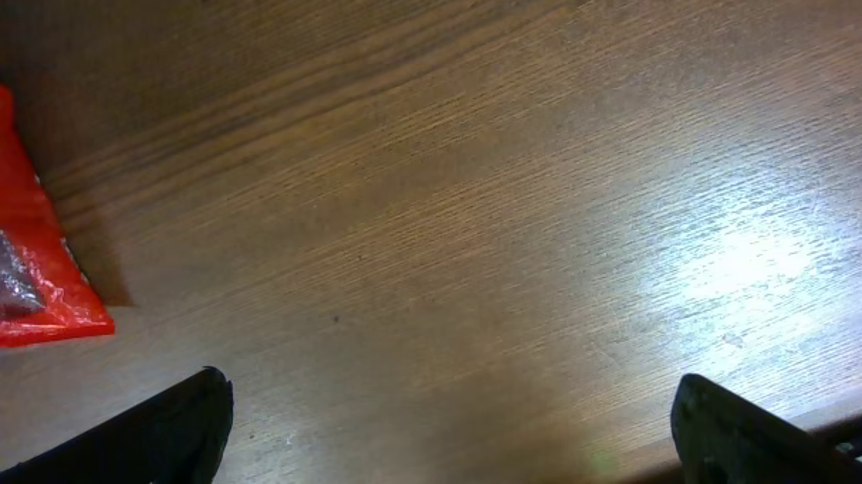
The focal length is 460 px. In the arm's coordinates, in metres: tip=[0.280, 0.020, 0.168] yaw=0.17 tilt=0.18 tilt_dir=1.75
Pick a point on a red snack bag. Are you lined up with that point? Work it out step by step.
Red snack bag: pixel (51, 308)
Going straight down, the gripper lands at: (453, 211)
Gap right in the picture ≈ -0.242 m
Gap up in the picture ≈ -0.058 m
Picture right, in the arm's axes = (cos(yaw), sin(yaw)) = (cos(0.17), sin(0.17)) = (0.986, 0.169)
Picture up, in the arm's axes = (-sin(yaw), cos(yaw)) = (-0.169, 0.986)
Move = gap right · picture right + gap up · picture up = -0.242 · (0.986, 0.169) + (-0.058) · (-0.169, 0.986) = (-0.229, -0.098) m
New position = tip + move = (0.280, 0.020) + (-0.229, -0.098) = (0.051, -0.078) m
Distance to move = √((-0.229)² + (-0.098)²) = 0.249 m
Lined up (within 0.02 m)? 0.249 ≥ 0.02, so no
